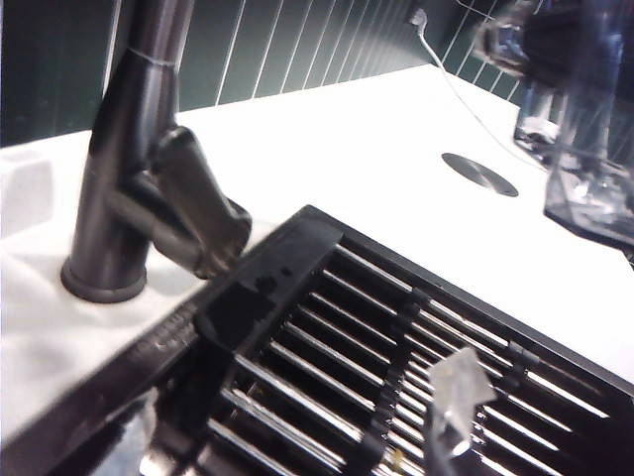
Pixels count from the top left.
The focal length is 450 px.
How far is it from the fingertips to the faucet at <134, 149>? Approximately 6.9 in.
